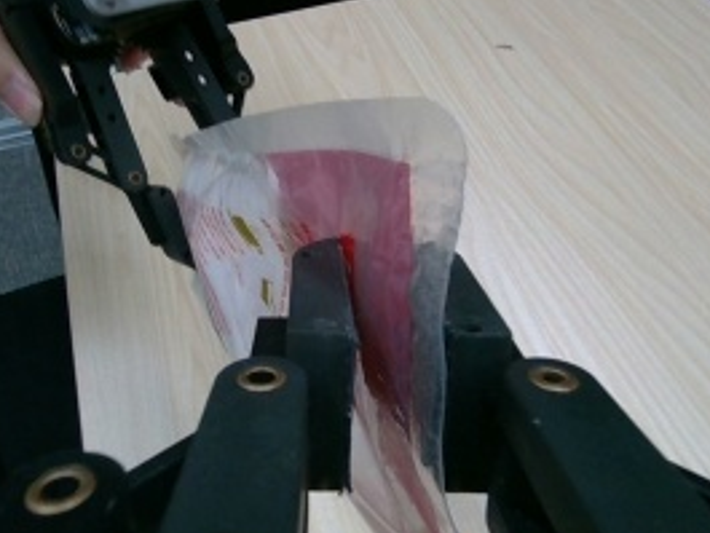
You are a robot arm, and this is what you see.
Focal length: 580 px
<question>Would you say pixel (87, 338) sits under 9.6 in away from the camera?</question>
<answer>No.</answer>
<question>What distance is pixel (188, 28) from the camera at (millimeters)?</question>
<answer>228 mm.</answer>
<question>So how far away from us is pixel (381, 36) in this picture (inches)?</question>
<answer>19.8 in.</answer>
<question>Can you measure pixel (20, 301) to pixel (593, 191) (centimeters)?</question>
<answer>43.1 cm.</answer>
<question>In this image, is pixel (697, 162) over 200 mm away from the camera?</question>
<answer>Yes.</answer>
